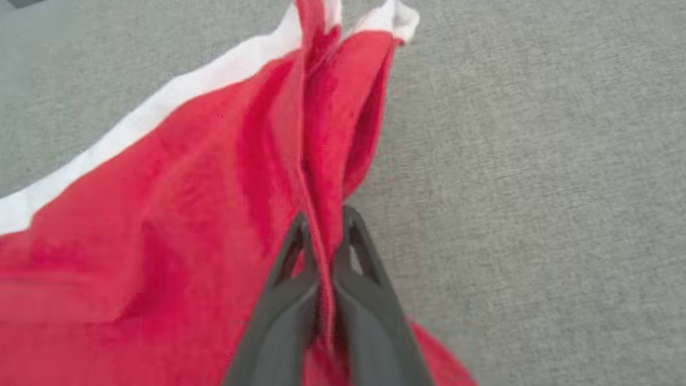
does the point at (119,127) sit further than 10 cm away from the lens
yes

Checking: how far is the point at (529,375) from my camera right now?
14.7 cm

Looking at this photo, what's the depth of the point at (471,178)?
17.2 cm

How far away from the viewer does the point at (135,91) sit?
20.4 cm

